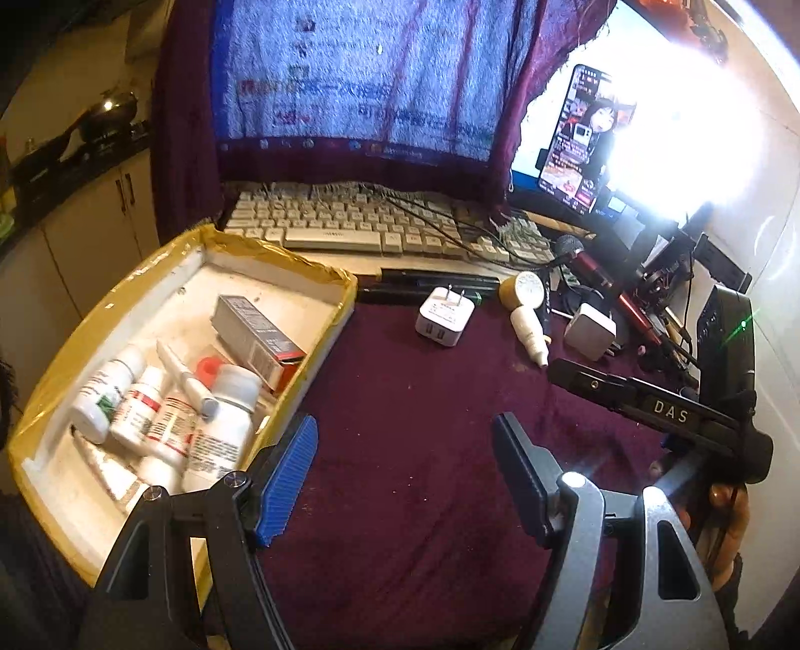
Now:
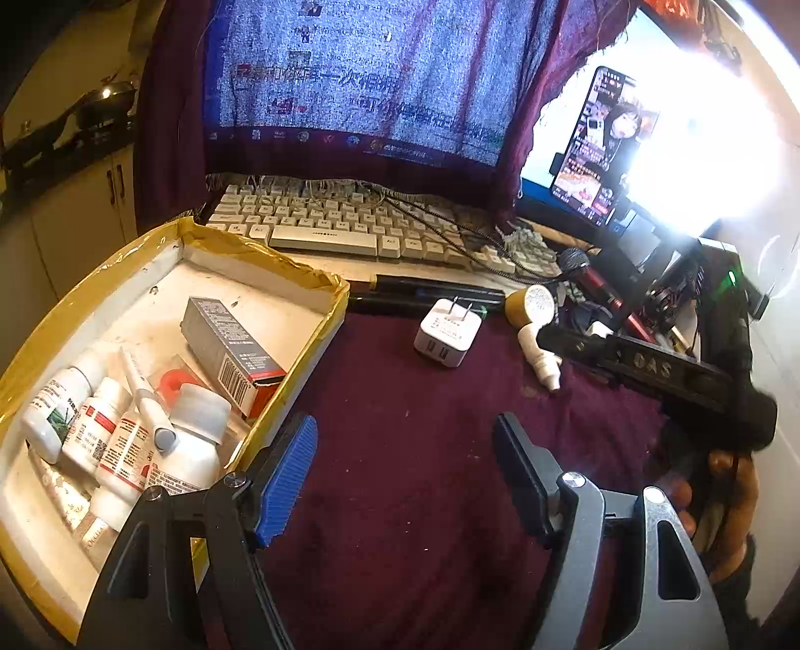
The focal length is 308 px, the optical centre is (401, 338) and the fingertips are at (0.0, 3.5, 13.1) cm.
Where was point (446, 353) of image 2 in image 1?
[443, 334]
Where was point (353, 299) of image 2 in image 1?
[360, 290]
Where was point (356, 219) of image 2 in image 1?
[361, 219]
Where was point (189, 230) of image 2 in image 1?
[211, 236]
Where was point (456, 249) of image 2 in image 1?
[453, 242]
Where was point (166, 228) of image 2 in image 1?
[189, 235]
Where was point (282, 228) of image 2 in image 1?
[294, 230]
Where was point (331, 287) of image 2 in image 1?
[341, 281]
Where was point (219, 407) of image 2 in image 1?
[253, 381]
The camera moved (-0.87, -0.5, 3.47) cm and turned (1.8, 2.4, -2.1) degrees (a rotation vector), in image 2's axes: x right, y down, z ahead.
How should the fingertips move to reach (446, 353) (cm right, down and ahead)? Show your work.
In image 1: (443, 334)
Lens distortion: small
Corrected for the turn = (443, 334) rotated by (-1.8, -2.4, 2.1) degrees = (430, 345)
Parallax in x = 430 - 446 = -16 px
Pixels from centre = 430 - 401 = 29 px
Depth = (focal length · move right - pixels from centre · move ahead) / parallax = (308 · (-0.87) - 29 · 3.47) / (-16) = (-267.96 - 100.63) / (-16) = -368.59 / (-16) = 23.0 cm
Right of the camera = (x - centre x) · depth / focal length = (446 - 401) · 23.0 / 308 = 3.4 cm
Down from the camera = (y - centre y) · depth / focal length = (353 - 338) · 23.0 / 308 = 1.1 cm
From the fingertips = (right, down, depth) - fingertips = (3.4, 1.1, 23.0) - (0.0, 3.5, 13.1) = (3.4, -2.4, 9.9) cm
Between the fingers? no
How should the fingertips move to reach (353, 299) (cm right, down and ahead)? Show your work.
In image 1: (360, 290)
Lens distortion: small
Corrected for the turn = (360, 290) rotated by (-1.8, -2.4, 2.1) degrees = (349, 298)
Parallax in x = 349 - 353 = -4 px, too small to triangulate
Depth by eye ≈ 24.6 cm
Right of the camera = (x - centre x) · depth / focal length = (353 - 401) · 24.6 / 308 = -3.8 cm
Down from the camera = (y - centre y) · depth / focal length = (299 - 338) · 24.6 / 308 = -3.1 cm
From the fingertips = (right, down, depth) - fingertips = (-3.8, -3.1, 24.6) - (0.0, 3.5, 13.1) = (-3.8, -6.6, 11.5) cm
Between the fingers? no
